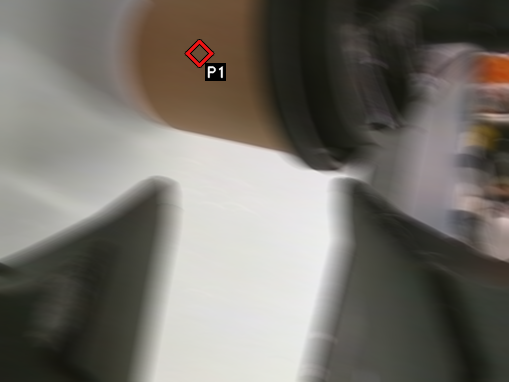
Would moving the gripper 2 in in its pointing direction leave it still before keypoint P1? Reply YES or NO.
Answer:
NO.
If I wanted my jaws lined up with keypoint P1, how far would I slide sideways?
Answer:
0.7 in to the left.
